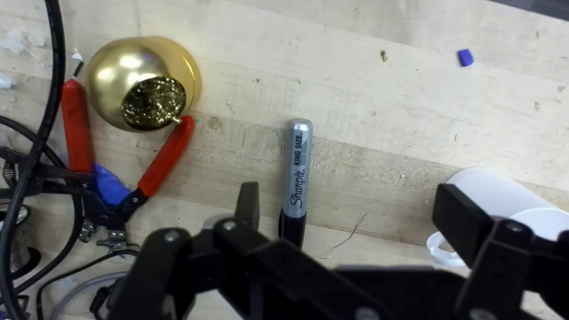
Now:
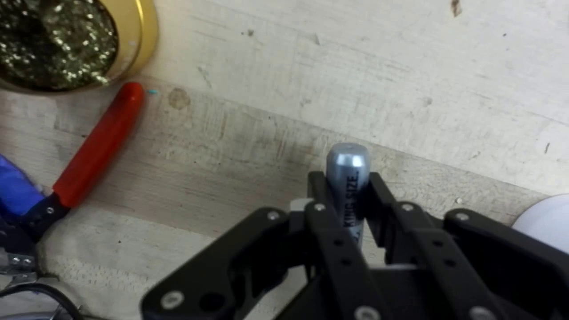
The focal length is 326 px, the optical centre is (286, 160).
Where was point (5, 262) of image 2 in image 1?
[105, 237]
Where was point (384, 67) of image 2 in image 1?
[343, 94]
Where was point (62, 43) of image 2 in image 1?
[159, 105]
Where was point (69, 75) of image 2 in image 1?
[160, 120]
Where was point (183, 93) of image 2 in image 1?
[217, 119]
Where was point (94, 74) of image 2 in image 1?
[173, 118]
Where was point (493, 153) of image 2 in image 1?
[420, 143]
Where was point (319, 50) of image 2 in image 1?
[301, 87]
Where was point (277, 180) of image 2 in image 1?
[281, 170]
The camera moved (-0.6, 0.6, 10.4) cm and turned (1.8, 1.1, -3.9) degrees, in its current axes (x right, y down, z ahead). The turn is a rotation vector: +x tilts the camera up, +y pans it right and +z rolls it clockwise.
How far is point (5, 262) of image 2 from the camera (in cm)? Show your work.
Same point in image 1: (105, 237)
Lens distortion: small
Without the rotation = (105, 237) rotated by (-1.8, -1.1, 3.9) degrees = (90, 236)
Parallax in x = 90 - 5 = 85 px
Pixels from centre = 90 - 286 = -196 px
Depth = (focal length · move right - pixels from centre · move ahead) / parallax = (326 · (-0.6) - (-196) · 10.4) / 85 = (-195.6 - (-2038.4)) / 85 = 1842.8 / 85 = 21.7 cm
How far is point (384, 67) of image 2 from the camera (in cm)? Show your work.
Same point in image 1: (343, 94)
Lens distortion: small
Without the rotation = (343, 94) rotated by (-1.8, -1.1, 3.9) degrees = (340, 109)
Parallax in x = 340 - 384 = -44 px
Pixels from centre = 340 - 286 = 54 px
Depth = (focal length · move right - pixels from centre · move ahead) / parallax = (326 · (-0.6) - 54 · 10.4) / (-44) = (-195.6 - 561.6) / (-44) = -757.2 / (-44) = 17.2 cm
